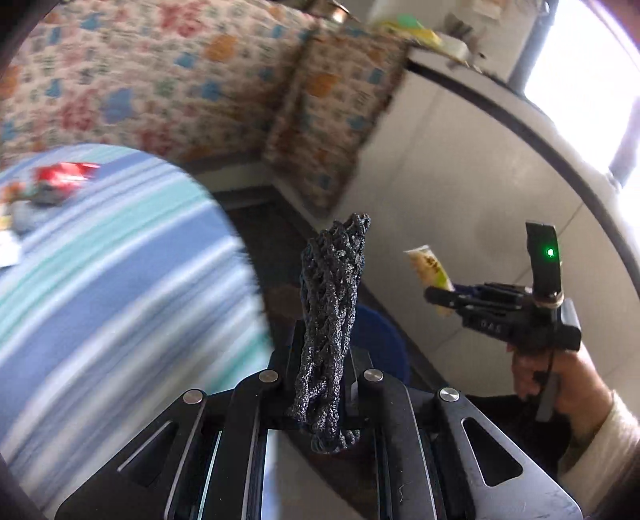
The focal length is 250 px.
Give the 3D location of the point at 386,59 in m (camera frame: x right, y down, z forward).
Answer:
(0.178, -0.536, 0.460)

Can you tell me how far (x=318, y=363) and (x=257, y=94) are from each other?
31.47 inches

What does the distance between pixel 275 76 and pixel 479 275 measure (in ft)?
2.652

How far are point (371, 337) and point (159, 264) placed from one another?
1.607 feet

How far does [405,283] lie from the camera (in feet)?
2.265

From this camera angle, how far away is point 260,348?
174 millimetres

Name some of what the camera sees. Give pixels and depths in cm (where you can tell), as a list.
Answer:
- red wrapper (64, 173)
- bin (380, 340): 54.5 cm
- window (579, 60)

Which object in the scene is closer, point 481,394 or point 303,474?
point 303,474

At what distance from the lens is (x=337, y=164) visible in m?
0.687

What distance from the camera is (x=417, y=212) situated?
0.598m

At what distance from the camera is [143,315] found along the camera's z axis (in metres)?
0.152

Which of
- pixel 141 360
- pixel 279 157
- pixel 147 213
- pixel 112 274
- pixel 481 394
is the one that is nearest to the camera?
pixel 141 360

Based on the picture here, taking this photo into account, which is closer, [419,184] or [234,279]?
[234,279]

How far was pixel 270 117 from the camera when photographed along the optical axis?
2.361 feet

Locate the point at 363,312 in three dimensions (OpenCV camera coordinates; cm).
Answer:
(10.1, 10.3, 53.8)

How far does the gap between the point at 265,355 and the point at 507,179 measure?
56.5 centimetres

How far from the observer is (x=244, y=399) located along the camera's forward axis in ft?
0.209

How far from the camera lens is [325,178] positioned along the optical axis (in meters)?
0.735
